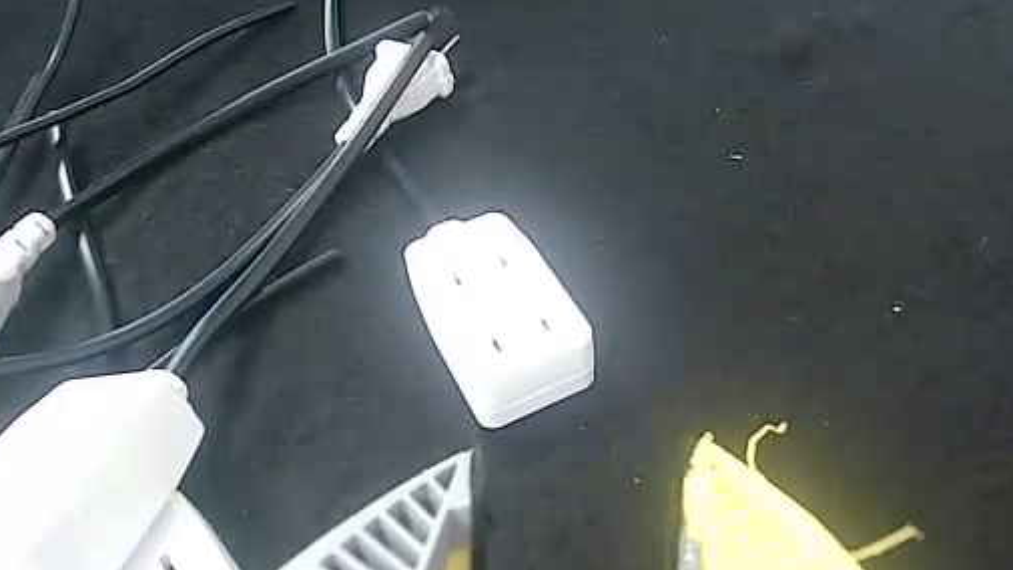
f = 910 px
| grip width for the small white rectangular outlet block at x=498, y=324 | 3.2 cm. |
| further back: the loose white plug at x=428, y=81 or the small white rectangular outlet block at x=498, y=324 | The loose white plug. |
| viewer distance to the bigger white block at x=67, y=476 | 16.1 cm. |
